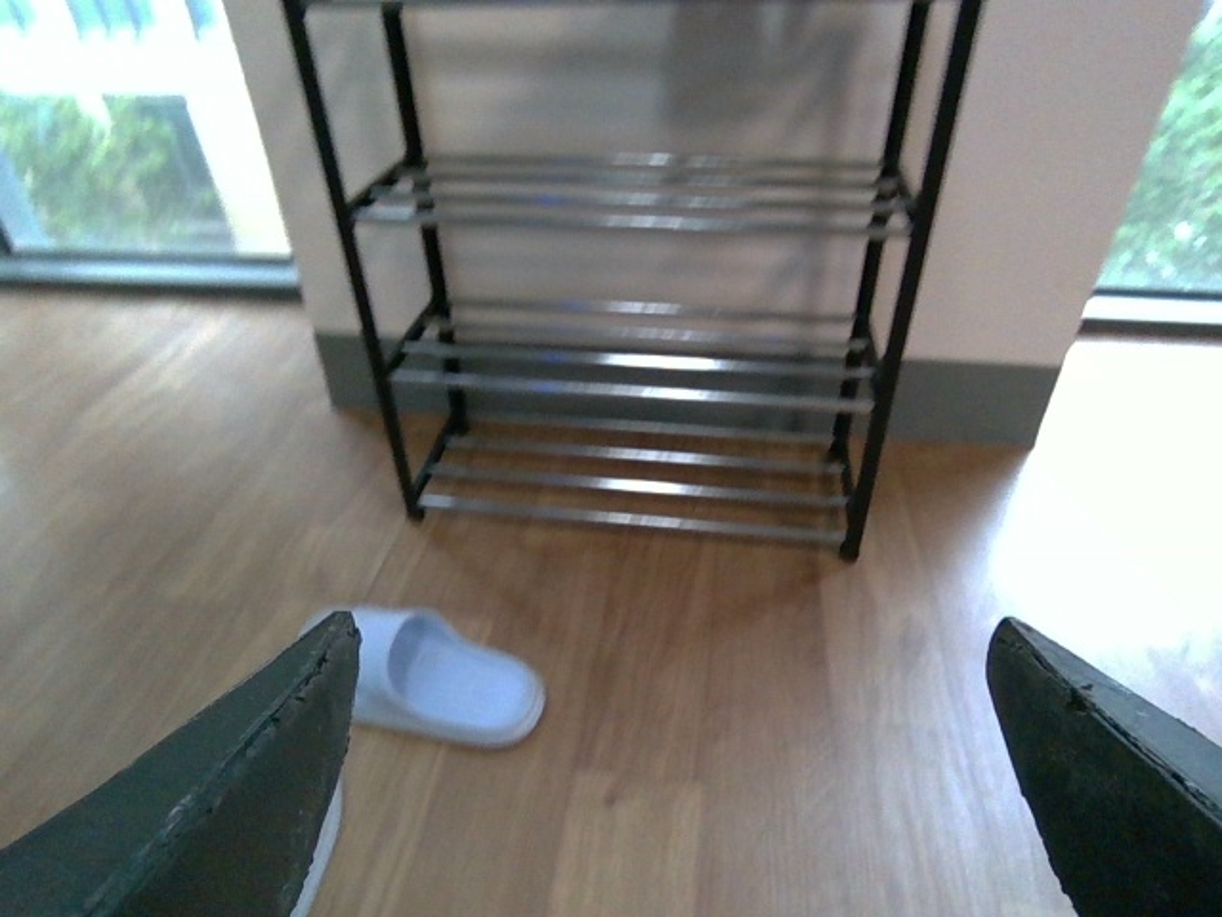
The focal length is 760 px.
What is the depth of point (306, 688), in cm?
8.3
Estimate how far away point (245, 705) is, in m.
0.078
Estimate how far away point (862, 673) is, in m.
0.674
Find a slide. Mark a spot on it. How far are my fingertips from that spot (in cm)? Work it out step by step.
Where the fingertips would meet: at (671, 638), depth ≈ 10.0 cm
Slide: at (447, 679), depth ≈ 64.5 cm
Ahead = object depth - fingertip depth = 64.5 - 10.0 = 54.5 cm
Right of the fingertips ≈ -14.7 cm
Down from the fingertips ≈ 15.7 cm
Total distance = sqrt(ahead^2 + right^2 + down^2) = sqrt(54.5^2 + (-14.7)^2 + 15.7^2) = 58.6 cm
